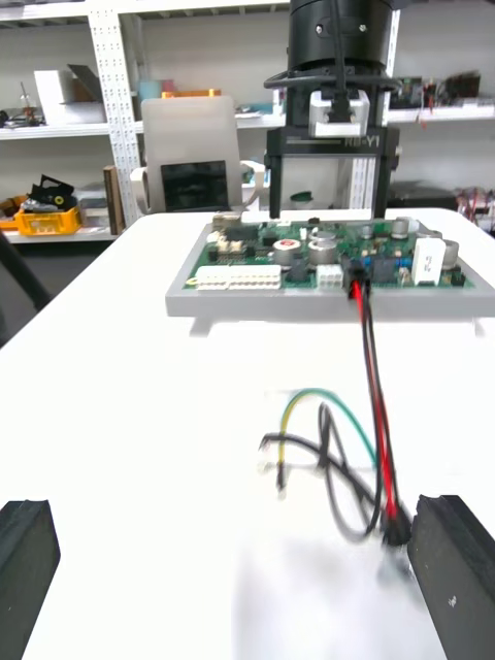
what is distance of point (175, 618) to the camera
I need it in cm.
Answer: I'd estimate 23.2cm.
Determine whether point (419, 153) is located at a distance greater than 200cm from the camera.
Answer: Yes
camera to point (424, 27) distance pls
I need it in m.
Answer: Close to 2.427m.
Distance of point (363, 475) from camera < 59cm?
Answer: Yes
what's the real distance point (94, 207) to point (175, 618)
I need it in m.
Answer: It comes to 2.679m.
